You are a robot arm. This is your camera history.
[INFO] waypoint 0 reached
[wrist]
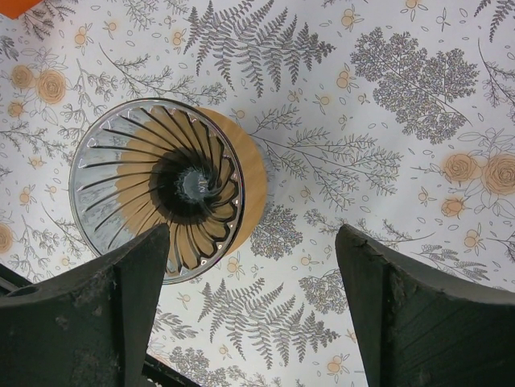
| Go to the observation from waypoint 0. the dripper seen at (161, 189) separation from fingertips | 11.9 cm. |
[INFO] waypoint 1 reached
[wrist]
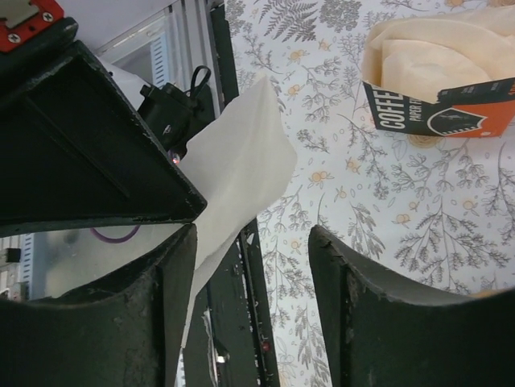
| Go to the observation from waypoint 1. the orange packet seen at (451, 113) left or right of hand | Right. |
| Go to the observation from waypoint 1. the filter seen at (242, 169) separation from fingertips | 3.0 cm. |
